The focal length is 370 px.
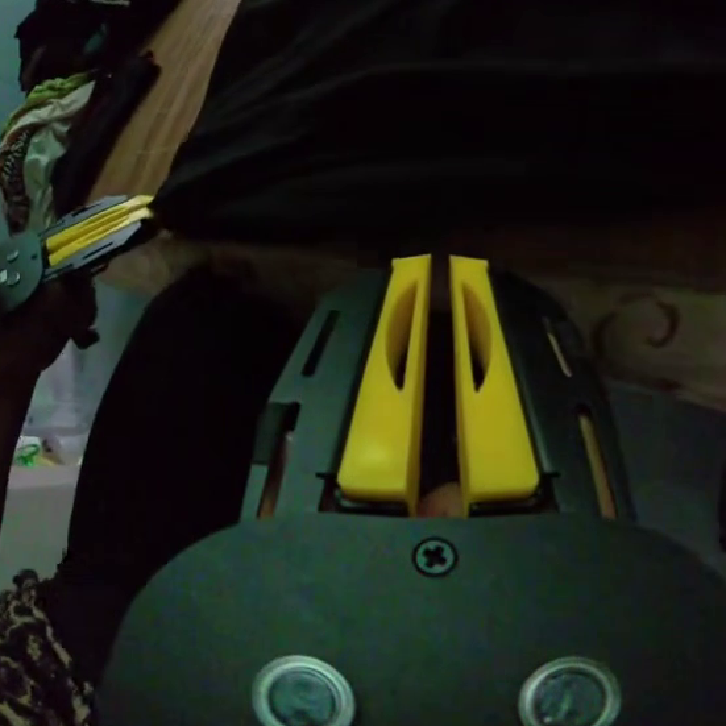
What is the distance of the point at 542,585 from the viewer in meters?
0.045

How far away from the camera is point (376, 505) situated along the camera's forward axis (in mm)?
67

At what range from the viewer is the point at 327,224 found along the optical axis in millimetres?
204

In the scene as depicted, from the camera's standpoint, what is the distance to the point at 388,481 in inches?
2.64

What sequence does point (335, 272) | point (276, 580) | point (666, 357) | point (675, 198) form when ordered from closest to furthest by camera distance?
point (276, 580), point (675, 198), point (666, 357), point (335, 272)

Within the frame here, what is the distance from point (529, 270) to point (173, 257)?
13.36 inches

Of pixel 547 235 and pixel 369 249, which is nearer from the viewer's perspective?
pixel 547 235

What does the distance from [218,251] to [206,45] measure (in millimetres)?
344

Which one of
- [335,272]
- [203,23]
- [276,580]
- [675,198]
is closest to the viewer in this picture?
[276,580]

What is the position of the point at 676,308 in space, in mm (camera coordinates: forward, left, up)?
(132, -150, 19)

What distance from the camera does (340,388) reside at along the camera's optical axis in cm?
8.1

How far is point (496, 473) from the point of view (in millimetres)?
64

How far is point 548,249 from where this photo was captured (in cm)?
15.3

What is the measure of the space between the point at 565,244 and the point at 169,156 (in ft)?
1.386

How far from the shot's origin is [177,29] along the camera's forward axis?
437 mm

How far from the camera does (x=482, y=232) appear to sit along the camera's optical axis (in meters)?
0.166

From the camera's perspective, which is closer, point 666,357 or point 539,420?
point 539,420

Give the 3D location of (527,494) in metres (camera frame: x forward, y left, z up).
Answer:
(0.061, -0.029, -0.025)

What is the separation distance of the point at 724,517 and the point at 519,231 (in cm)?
74.9

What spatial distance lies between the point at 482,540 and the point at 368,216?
17.5cm

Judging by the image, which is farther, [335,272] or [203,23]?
[203,23]

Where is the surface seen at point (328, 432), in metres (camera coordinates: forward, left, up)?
(0.075, 0.007, -0.014)

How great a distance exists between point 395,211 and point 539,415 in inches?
5.68
